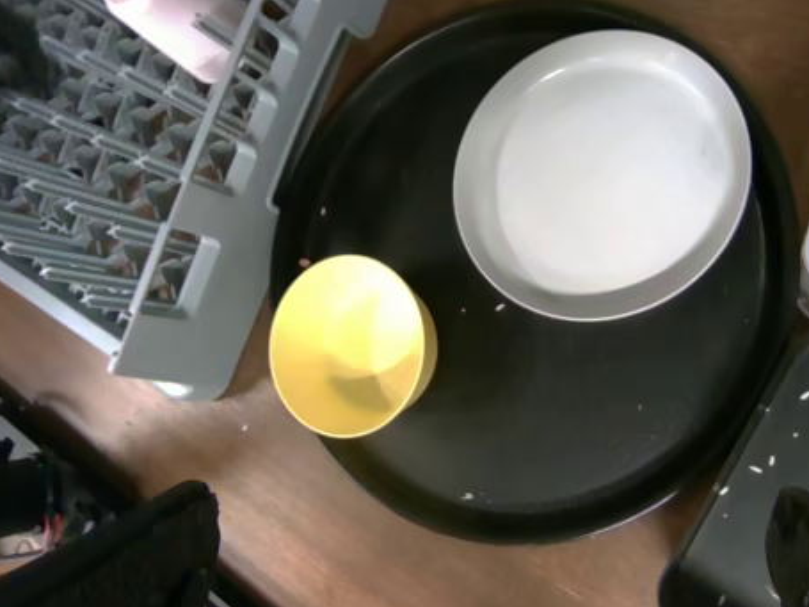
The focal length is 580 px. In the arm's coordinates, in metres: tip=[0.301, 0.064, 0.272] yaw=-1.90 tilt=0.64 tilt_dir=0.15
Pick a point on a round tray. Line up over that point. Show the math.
Round tray: at (575, 417)
Spot straight below the gripper: (639, 417)
Error right in the image ≈ -0.041 m
Error up in the image ≈ -0.001 m
Image right, in the arm's axes = (cos(yaw), sin(yaw)) = (cos(-1.90), sin(-1.90)) = (-0.323, -0.946)
Image up, in the arm's axes = (-sin(yaw), cos(yaw)) = (0.946, -0.323)
Move = error right × image right + error up × image up = -0.041 × (-0.323, -0.946) + (-0.001) × (0.946, -0.323) = (0.012, 0.039) m
Goal = tip + move = (0.301, 0.064) + (0.012, 0.039) = (0.313, 0.103) m
Length of the move = √(0.012² + 0.039²) = 0.041 m
Already lined up (within 0.02 m)? 0.041 ≥ 0.02, so no
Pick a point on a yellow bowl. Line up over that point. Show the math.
Yellow bowl: at (354, 355)
Spot straight below the gripper: (639, 417)
Error right in the image ≈ -0.204 m
Error up in the image ≈ 0.040 m
Image right, in the arm's axes = (cos(yaw), sin(yaw)) = (cos(-1.90), sin(-1.90)) = (-0.323, -0.946)
Image up, in the arm's axes = (-sin(yaw), cos(yaw)) = (0.946, -0.323)
Move = error right × image right + error up × image up = -0.204 × (-0.323, -0.946) + 0.040 × (0.946, -0.323) = (0.104, 0.180) m
Goal = tip + move = (0.301, 0.064) + (0.104, 0.180) = (0.405, 0.244) m
Length of the move = √(0.104² + 0.180²) = 0.208 m
Already lined up (within 0.02 m)? 0.208 ≥ 0.02, so no
